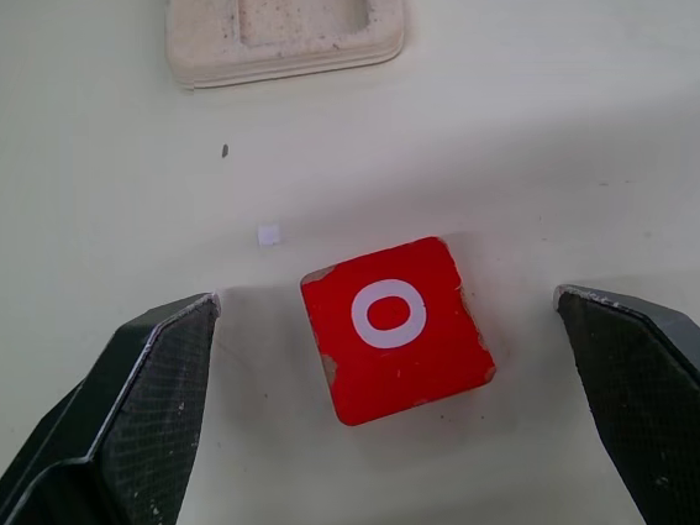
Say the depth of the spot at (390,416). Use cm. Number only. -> 9.8
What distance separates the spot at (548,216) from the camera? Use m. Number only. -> 0.109
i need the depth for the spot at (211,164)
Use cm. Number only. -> 11.7
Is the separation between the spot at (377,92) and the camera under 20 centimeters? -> yep
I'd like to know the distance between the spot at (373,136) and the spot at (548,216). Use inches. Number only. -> 1.7
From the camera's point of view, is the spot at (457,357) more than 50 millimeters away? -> yep
